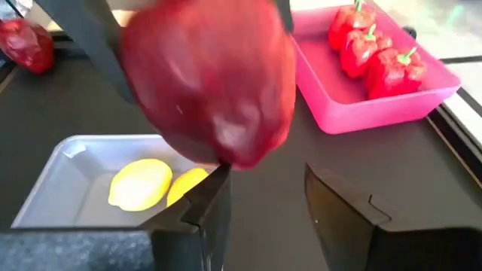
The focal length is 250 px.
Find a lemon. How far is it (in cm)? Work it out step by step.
Location: (141, 181)
Endpoints: (129, 211), (150, 159)
Apparent span = √((150 - 129)² + (211 - 159)²) = 56 px
Actual span ≈ 5.9 cm
Distance = focal length × actual span / apparent span = 250 × 5.9 / 56 = 26.3 cm
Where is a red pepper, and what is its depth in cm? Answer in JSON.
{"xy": [367, 41], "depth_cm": 37.3}
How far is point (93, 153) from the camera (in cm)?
29.1
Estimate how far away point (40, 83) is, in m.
0.44
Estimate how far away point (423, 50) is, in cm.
35.4
